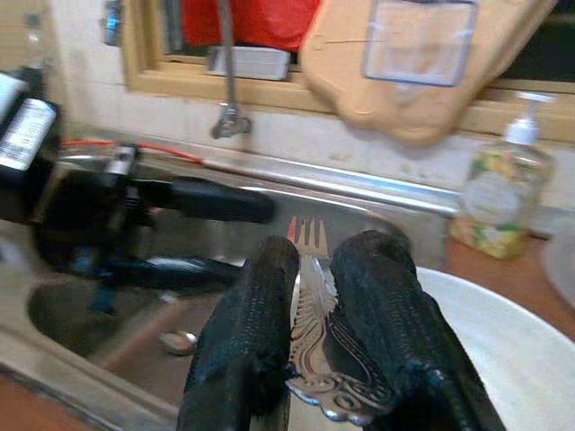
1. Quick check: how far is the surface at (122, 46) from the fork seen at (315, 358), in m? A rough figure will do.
0.86 meters
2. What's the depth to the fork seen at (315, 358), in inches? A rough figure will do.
3 inches
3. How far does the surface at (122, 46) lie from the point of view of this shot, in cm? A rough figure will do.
76 centimeters
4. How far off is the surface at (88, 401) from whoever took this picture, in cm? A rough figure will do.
23 centimeters
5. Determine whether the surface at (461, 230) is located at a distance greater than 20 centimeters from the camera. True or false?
true
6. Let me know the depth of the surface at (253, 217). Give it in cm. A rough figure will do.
21 centimeters
